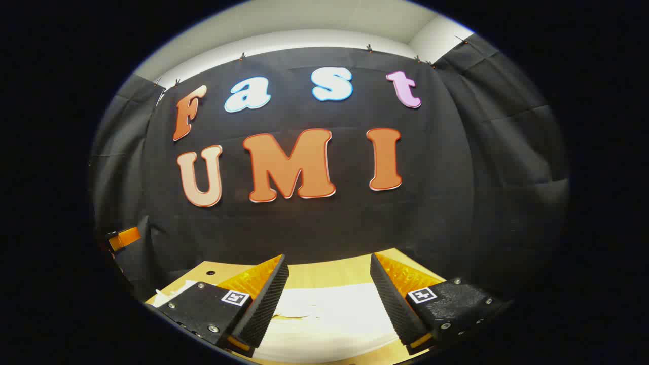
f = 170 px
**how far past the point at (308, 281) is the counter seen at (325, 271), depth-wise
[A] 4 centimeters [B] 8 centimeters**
[B] 8 centimeters

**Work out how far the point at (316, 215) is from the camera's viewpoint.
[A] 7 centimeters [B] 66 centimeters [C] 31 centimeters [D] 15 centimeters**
[B] 66 centimeters

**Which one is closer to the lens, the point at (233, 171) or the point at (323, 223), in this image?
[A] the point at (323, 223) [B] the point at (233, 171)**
[B] the point at (233, 171)

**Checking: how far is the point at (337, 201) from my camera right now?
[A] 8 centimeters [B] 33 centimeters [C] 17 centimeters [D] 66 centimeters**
[D] 66 centimeters

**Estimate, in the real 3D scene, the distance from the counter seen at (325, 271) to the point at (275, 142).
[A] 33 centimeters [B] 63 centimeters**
[B] 63 centimeters

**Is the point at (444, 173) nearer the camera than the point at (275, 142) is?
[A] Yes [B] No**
[B] No

